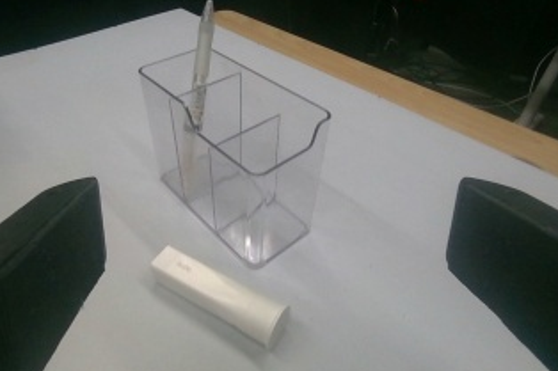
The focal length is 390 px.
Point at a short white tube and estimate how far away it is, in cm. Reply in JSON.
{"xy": [256, 315], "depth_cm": 21.2}
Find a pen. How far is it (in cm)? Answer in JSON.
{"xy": [199, 84], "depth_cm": 29.1}
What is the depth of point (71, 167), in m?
0.345
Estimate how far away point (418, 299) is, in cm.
24.6
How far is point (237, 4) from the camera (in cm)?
145.4
